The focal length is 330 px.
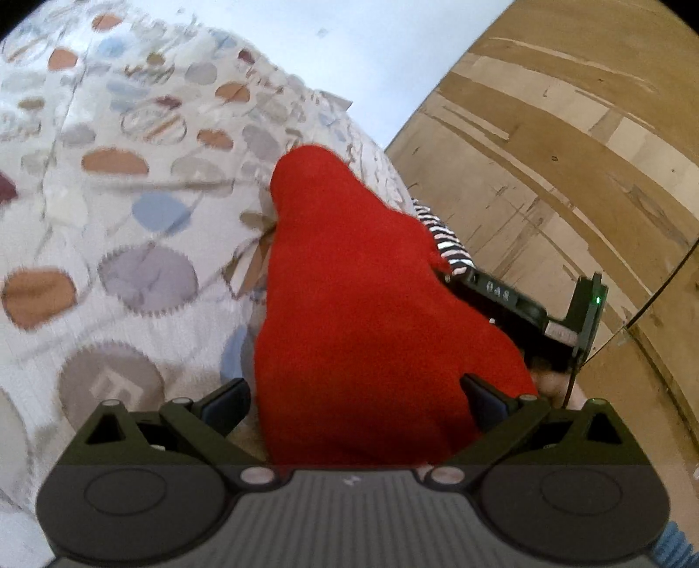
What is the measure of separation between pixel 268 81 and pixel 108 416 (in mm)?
611

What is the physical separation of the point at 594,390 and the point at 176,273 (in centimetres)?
81.2

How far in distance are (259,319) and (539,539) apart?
193mm

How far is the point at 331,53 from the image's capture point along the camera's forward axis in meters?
1.075

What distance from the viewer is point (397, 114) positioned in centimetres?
136.5

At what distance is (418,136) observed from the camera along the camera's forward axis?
51.30 inches

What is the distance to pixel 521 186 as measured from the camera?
855 mm

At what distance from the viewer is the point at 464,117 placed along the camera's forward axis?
3.609 feet

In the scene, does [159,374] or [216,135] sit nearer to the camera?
[159,374]

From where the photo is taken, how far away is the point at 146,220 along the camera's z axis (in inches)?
7.20

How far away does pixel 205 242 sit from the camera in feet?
0.688

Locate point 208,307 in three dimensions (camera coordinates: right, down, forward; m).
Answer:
(-0.087, 0.002, 0.182)

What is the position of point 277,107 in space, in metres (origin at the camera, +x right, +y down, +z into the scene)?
(-0.129, -0.331, 0.465)

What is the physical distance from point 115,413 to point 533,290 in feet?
2.932

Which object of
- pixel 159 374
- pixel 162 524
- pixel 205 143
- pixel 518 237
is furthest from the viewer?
pixel 518 237

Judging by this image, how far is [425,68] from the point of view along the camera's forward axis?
120.7 cm

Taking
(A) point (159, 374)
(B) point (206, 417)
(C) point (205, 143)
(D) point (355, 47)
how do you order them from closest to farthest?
(B) point (206, 417) → (A) point (159, 374) → (C) point (205, 143) → (D) point (355, 47)

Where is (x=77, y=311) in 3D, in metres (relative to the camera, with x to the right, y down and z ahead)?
(-0.141, 0.004, 0.121)

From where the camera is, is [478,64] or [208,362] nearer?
[208,362]

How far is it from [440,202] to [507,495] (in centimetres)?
118.1

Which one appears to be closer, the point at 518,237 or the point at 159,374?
the point at 159,374

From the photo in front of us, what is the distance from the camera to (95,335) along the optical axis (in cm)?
12.3

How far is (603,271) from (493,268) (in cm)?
33.9
